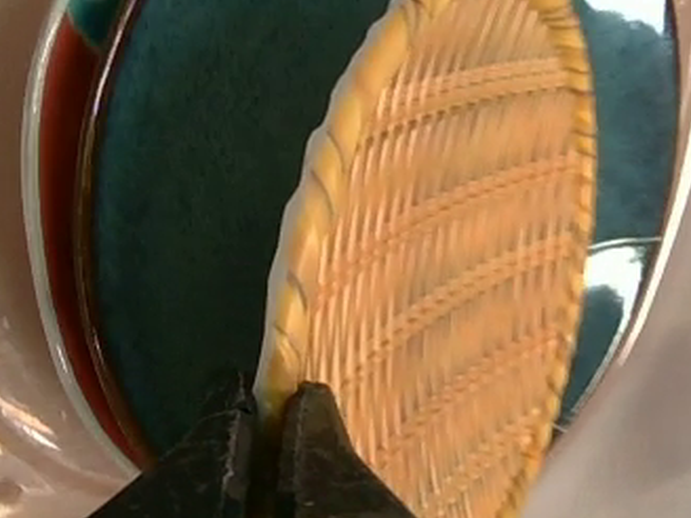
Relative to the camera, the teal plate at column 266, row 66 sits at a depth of 0.185 metres.
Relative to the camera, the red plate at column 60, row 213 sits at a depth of 0.161 metres.
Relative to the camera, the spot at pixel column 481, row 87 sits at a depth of 0.199 metres.
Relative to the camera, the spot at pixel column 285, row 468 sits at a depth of 0.100 metres.
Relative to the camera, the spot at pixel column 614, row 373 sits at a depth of 0.371 metres.
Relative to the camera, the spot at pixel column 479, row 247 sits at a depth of 0.217 metres.
